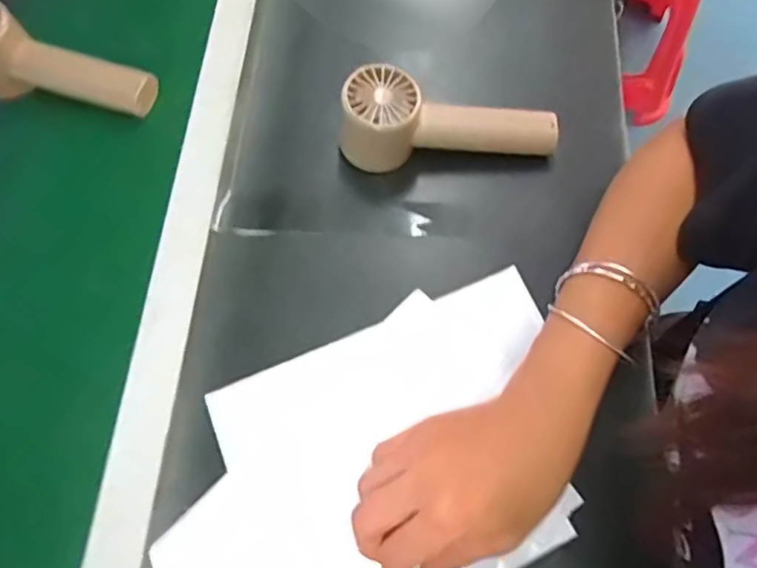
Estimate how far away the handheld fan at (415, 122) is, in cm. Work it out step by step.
Opposite edges: (340, 121), (557, 121)
Real size ≈ 16.0 cm
Size in the image = 557 - 340 = 217 px
Focal length ≈ 590 px
Depth = focal length * real size / size in the image = 590 * 16.0 / 217 = 43.5 cm
